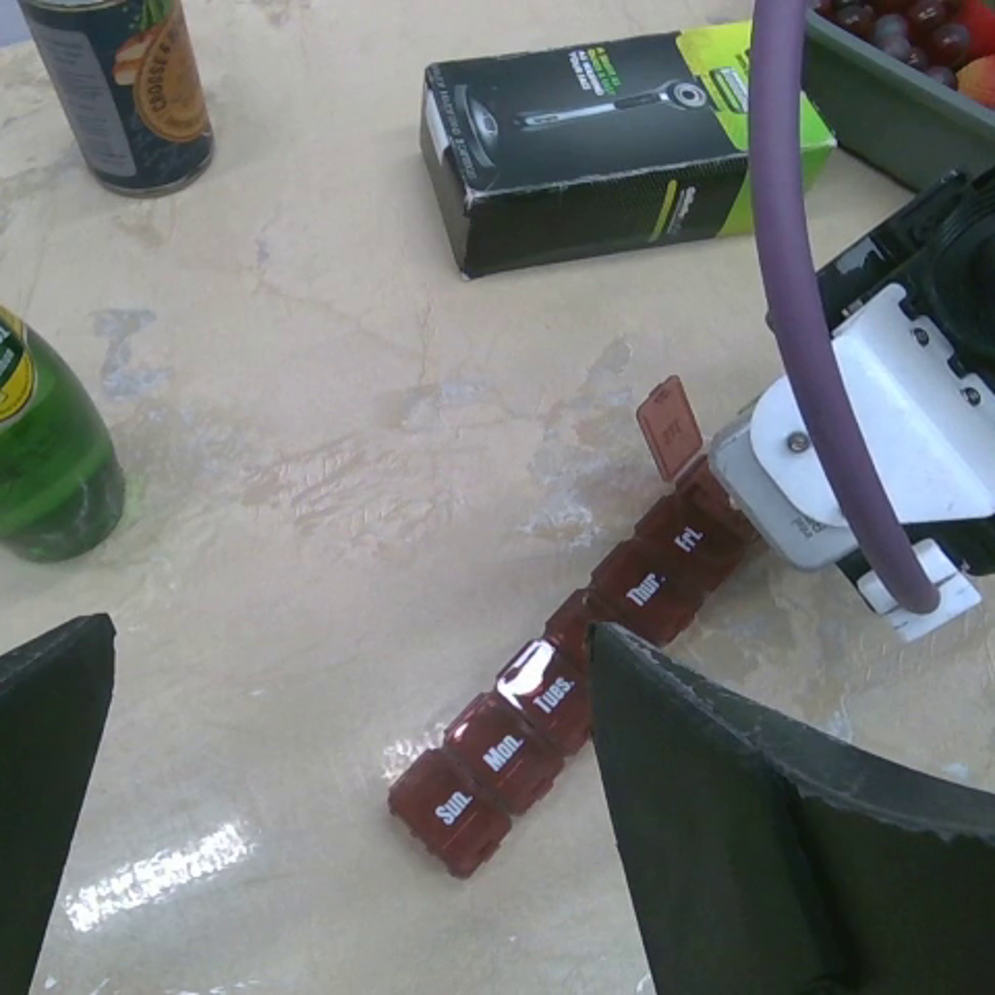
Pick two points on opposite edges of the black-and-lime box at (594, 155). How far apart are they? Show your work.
Physical size ≈ 10.8 cm
Opposite edges: (580, 46), (608, 252)
Size in pixels = √((608 − 580)² + (252 − 46)²) = 208 px
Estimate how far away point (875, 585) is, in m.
0.186
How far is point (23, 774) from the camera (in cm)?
11.0
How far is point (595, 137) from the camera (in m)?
0.385
